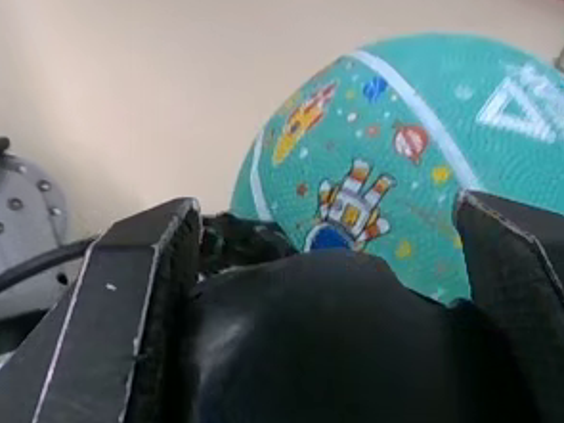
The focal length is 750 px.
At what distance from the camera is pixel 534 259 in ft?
0.249

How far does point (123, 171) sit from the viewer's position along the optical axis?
1.401 ft

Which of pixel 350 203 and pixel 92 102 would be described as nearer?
pixel 350 203

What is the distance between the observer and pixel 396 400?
0.240 feet

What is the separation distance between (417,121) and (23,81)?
0.318 m

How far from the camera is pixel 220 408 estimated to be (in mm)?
70

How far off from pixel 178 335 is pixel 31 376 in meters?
0.019

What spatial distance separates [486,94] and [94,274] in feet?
0.656

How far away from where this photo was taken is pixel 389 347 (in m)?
0.077

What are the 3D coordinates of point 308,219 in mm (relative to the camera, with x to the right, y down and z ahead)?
(8, 2, 249)

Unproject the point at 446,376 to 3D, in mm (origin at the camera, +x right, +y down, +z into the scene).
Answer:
(17, 17, 76)

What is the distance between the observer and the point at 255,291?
3.18 inches

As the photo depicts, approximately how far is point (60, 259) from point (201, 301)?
0.556ft

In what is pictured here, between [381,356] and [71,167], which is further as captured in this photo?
[71,167]

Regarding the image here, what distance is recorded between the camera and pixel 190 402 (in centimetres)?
7.2

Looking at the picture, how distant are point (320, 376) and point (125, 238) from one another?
26mm

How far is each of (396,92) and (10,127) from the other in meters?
0.275

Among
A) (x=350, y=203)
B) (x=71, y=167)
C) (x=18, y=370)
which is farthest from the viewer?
(x=71, y=167)

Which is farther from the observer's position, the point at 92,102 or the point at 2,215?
the point at 92,102

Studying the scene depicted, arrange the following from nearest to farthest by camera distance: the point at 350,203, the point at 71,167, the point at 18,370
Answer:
the point at 18,370 → the point at 350,203 → the point at 71,167

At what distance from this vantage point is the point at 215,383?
72mm

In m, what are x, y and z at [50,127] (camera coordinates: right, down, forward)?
(-0.142, -0.052, 0.445)

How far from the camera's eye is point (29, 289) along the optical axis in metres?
0.260
